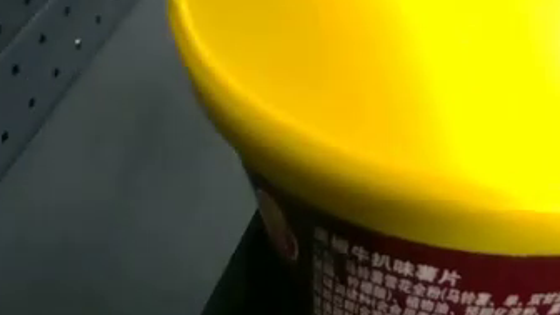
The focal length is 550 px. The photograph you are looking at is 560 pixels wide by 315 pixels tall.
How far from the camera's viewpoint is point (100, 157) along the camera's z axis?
32.3 centimetres

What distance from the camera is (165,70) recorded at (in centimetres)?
36.7

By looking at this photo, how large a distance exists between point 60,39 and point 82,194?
0.102 m

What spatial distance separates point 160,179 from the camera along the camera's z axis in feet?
1.017

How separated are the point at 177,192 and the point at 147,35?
13.6 cm

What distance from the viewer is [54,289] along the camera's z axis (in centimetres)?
27.1

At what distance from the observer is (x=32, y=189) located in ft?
1.019

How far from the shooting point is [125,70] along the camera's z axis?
369 mm

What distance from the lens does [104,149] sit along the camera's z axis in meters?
0.326

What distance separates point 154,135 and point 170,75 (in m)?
0.051

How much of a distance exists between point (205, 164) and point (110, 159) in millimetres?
52

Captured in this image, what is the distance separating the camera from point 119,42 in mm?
388

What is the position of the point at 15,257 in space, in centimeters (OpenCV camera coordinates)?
(-12.5, 4.9, 28.4)

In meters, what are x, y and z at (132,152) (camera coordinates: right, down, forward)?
(-0.080, -0.002, 0.324)

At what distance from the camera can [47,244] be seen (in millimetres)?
288

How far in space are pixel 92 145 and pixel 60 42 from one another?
0.227 ft

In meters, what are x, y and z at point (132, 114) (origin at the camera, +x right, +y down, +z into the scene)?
(-0.085, -0.025, 0.343)
